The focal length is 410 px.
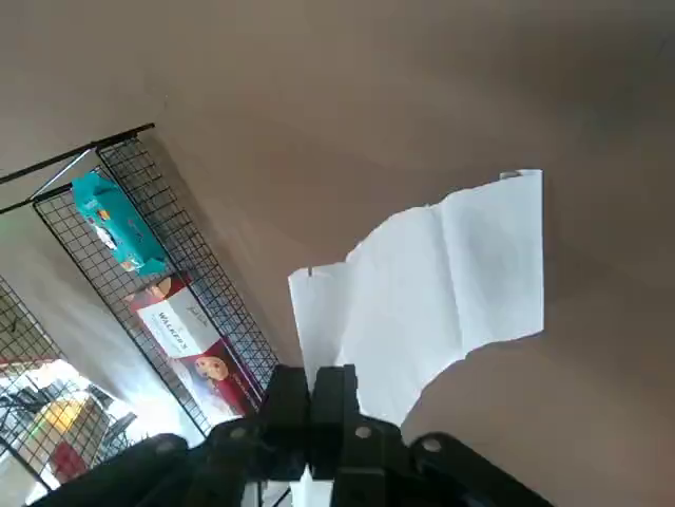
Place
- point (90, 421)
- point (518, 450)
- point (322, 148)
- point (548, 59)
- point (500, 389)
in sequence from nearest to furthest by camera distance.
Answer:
point (548, 59)
point (322, 148)
point (500, 389)
point (518, 450)
point (90, 421)

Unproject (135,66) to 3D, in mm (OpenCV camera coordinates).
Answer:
(-185, -173, 364)

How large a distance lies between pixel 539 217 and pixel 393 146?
0.352 ft

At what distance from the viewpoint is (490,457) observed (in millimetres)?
401

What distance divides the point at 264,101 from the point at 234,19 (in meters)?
0.06

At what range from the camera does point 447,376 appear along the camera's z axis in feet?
1.23

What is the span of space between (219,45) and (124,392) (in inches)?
28.77

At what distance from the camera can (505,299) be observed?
0.26m

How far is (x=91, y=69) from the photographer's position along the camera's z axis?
1.286 ft

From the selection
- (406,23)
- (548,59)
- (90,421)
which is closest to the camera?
(548,59)

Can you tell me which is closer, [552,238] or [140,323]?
[552,238]

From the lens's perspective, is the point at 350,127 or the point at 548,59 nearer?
the point at 548,59

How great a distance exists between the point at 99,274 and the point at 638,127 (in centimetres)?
60.6

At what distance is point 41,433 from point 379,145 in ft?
1.22

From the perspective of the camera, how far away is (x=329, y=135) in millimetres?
308

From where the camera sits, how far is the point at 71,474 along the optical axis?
345mm

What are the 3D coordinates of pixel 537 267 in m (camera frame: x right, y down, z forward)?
(0.127, 0.006, 0.262)

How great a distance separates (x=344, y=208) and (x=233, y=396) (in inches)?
11.08

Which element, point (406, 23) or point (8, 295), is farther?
point (8, 295)

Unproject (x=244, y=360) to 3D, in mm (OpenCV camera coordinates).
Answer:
(-117, 124, 492)

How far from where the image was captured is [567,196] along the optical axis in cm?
25.1

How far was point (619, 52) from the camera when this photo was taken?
0.20 meters

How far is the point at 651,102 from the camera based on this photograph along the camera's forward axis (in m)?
0.21
